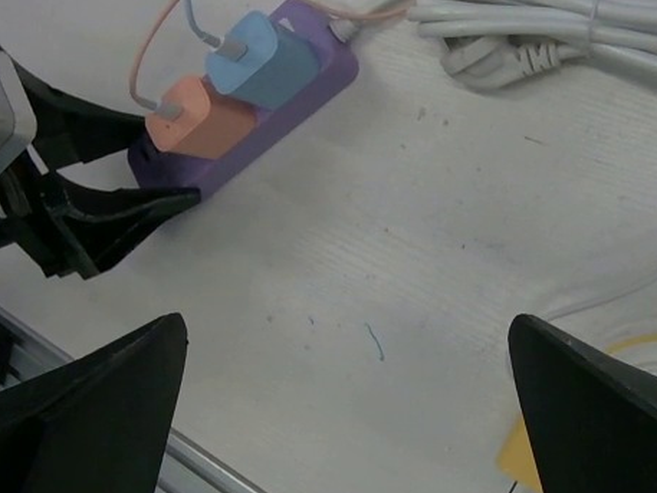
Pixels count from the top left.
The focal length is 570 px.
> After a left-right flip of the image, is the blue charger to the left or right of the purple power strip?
left
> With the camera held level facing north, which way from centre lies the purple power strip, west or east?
west
